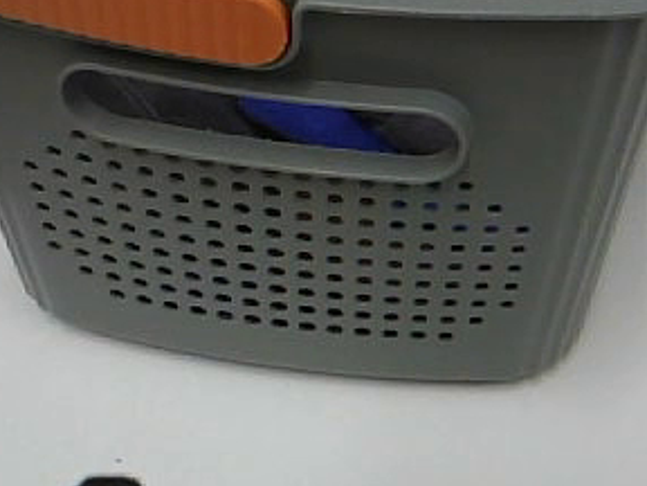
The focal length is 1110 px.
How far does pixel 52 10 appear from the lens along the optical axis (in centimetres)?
30.7

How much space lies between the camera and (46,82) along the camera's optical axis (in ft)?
1.114

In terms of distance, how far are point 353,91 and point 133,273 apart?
13.3cm

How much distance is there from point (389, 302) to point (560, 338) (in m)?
0.076

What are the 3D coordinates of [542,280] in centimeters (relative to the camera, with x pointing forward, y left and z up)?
(38.1, -7.6, -1.3)

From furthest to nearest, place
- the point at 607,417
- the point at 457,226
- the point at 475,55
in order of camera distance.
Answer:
the point at 607,417 → the point at 457,226 → the point at 475,55

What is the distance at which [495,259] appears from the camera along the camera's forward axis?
371 millimetres

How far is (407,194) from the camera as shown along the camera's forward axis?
34.6 cm

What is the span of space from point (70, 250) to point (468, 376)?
0.512 ft

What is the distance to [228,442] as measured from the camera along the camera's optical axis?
424 millimetres

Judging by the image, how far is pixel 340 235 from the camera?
1.198 ft

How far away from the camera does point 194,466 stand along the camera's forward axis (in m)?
0.417

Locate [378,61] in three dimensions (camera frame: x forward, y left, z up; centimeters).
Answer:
(30.3, -1.5, 4.9)

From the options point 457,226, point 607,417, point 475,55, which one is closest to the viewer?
point 475,55

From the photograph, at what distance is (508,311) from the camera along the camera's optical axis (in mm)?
394

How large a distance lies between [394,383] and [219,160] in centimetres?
14.2

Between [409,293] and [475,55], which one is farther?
[409,293]

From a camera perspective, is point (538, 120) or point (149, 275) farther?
point (149, 275)

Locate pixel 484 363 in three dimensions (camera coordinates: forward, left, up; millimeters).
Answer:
(421, -62, -46)

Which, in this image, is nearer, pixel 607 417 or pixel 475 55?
pixel 475 55

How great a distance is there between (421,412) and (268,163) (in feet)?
0.462

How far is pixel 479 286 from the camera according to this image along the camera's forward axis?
15.15 inches

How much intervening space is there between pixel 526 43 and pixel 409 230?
86mm
